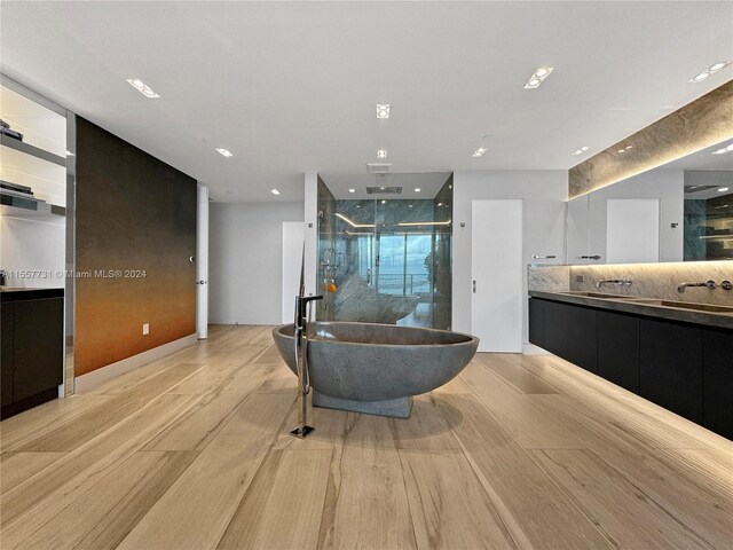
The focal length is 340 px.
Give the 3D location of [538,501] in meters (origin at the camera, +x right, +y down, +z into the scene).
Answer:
(0.78, 1.02, 1.52)

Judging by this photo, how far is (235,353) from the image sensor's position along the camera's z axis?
433 cm

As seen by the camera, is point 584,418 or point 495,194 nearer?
point 584,418

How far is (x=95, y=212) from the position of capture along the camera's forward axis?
3.12m

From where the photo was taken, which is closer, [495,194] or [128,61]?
[128,61]

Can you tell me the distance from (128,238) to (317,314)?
8.00 ft

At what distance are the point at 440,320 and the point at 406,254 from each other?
44.9 inches

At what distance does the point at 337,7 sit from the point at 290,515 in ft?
7.91

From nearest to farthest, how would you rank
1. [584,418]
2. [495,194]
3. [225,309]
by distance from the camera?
1. [584,418]
2. [495,194]
3. [225,309]

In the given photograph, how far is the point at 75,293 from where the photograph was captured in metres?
2.91

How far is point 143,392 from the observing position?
9.52 feet

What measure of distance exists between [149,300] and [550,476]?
419 centimetres

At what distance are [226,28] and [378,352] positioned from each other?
6.80ft

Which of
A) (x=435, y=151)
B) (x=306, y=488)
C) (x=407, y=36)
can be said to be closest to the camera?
(x=306, y=488)

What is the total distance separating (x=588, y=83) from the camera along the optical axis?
2.40m

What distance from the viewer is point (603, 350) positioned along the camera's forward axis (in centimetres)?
265

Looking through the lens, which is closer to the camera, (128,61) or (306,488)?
(306,488)

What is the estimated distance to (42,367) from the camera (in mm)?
2588

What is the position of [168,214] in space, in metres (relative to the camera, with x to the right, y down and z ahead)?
(-2.56, -0.78, 4.36)

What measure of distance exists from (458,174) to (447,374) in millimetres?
3149

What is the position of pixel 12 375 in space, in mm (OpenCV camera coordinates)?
(-2470, 698, 2338)

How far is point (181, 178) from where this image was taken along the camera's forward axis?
15.3ft

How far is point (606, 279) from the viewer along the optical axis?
3.74m
